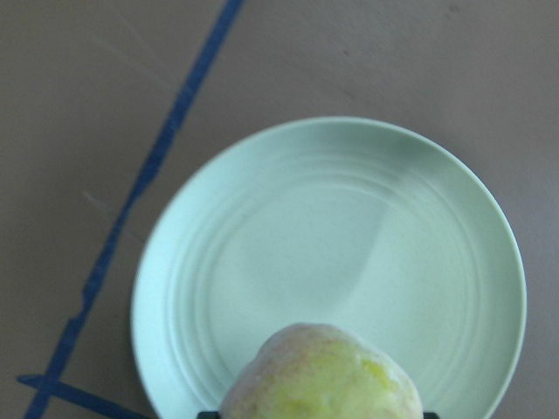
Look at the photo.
**Question:** What depth would a depth sensor at the camera report for the spot at (123, 26) in millimetres? No need to be exact.
**Answer:** 244 mm

**Question:** 200 mm: is the spot at (534, 212) farther than that from the camera? (yes/no)
**Answer:** Yes

**Question:** I'd like the distance from the camera to the spot at (393, 263). In millimetres, please. No need to be exact.
**Answer:** 254 mm

**Question:** What's the distance from my viewpoint to the spot at (361, 303) in millimetres? No need to be exact.
**Answer:** 253 mm

**Question:** How far is the spot at (94, 111) from where the picture was taken in millimetres? No need to be exact.
**Answer:** 245 mm

**Question:** how far is the spot at (123, 26) from the spot at (94, 111) in real life
In millimetres, please. No need to be exact.
**Answer:** 54 mm

**Question:** The spot at (497, 232) — depth in millimetres? No need to be exact.
**Answer:** 243 mm

**Question:** How far from the camera would you say the spot at (252, 325) is in millimetres? No need to be exact.
**Answer:** 250 mm

